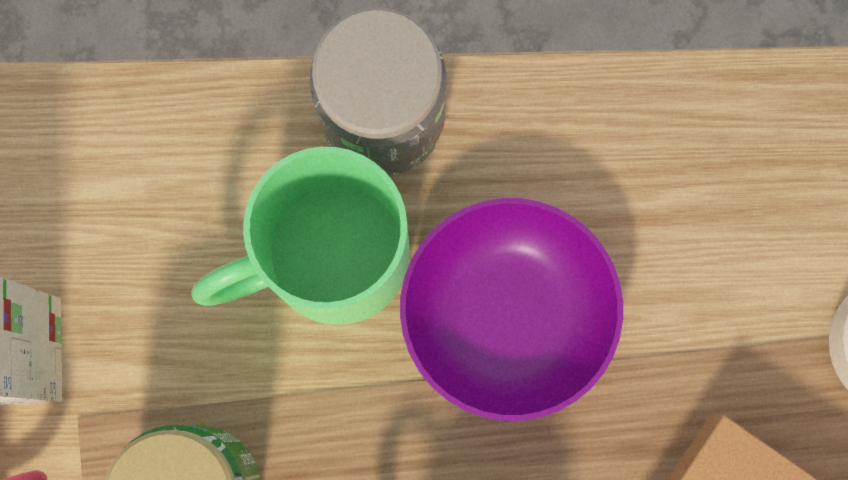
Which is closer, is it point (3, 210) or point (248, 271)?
point (248, 271)

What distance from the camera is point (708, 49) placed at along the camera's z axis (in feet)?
2.599

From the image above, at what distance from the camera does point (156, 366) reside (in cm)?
76.8

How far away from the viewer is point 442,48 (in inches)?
63.41

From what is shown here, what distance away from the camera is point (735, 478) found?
0.720m

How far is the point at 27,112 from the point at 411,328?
0.811 ft

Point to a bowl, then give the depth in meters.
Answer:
(511, 309), 0.766 meters

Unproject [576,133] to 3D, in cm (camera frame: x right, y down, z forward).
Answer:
(8.4, -5.9, 78.5)

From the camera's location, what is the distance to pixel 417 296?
2.463ft

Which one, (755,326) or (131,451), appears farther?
(755,326)

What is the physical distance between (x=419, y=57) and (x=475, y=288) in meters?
0.145

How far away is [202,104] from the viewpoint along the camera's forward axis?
78.8 centimetres

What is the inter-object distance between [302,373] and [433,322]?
0.077 meters

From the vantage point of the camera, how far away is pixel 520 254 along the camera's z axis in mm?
769

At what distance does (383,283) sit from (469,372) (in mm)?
107

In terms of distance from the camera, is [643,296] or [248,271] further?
[643,296]

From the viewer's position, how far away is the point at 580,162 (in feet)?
2.568

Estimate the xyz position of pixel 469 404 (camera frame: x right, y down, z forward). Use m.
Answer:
(0.023, 0.085, 0.734)
